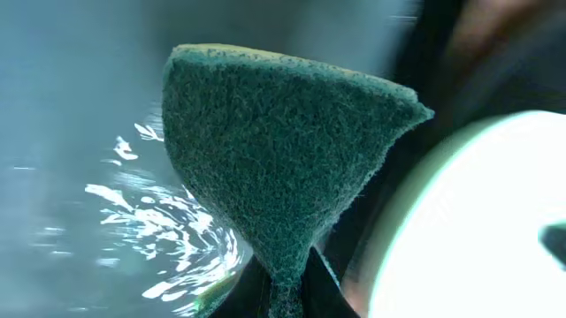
Of the green sponge at <280, 159> and pixel <423, 131>, the one with the larger depth is pixel <423, 131>.
Pixel <22, 194> sits 124 millimeters from the camera.
The green sponge at <280, 159> lies at a distance from pixel <22, 194> of about 128 millimeters.
Depth-wise, pixel <131, 278> exceeds pixel <353, 147> by 82 millimeters.
